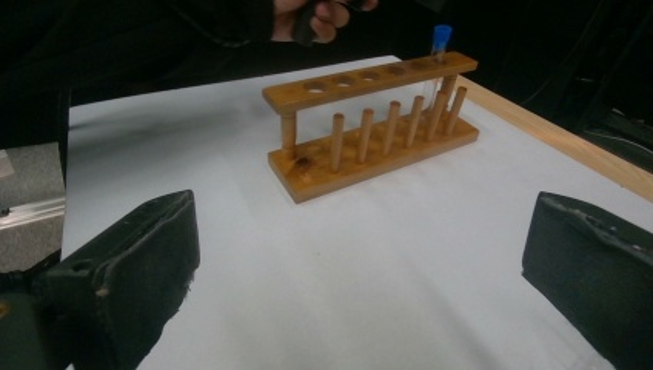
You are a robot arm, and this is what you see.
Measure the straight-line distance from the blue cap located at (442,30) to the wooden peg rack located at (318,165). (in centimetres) About 18.2 centimeters.
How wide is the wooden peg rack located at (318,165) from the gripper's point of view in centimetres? Maybe 10.5 centimeters.
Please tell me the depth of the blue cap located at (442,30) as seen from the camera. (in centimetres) The camera is 32.9 centimeters from the blue cap located at (442,30).
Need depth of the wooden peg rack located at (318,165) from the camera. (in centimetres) Close to 32.7 centimeters.
